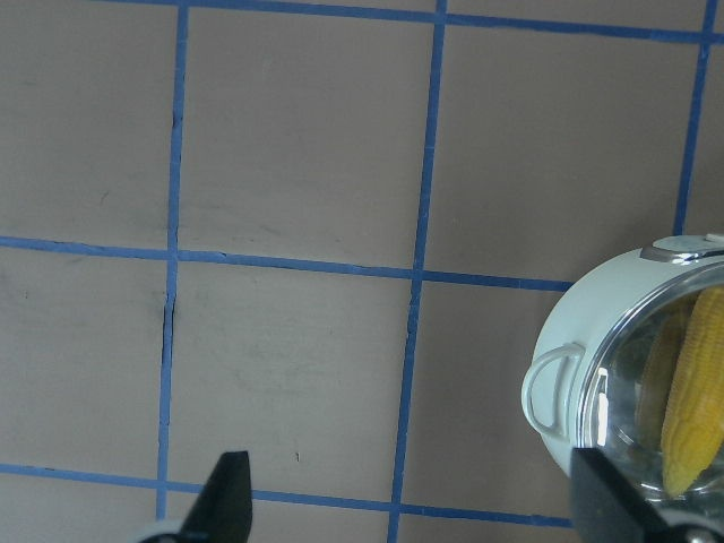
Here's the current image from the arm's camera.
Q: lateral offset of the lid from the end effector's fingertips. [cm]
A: 22.9 cm right
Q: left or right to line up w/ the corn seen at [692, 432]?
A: Right
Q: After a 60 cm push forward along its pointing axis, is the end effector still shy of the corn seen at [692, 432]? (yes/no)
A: No
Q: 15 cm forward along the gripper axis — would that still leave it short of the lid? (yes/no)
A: Yes
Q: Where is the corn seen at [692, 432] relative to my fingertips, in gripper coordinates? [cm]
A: 25.3 cm right; 9.9 cm down; 25.2 cm forward
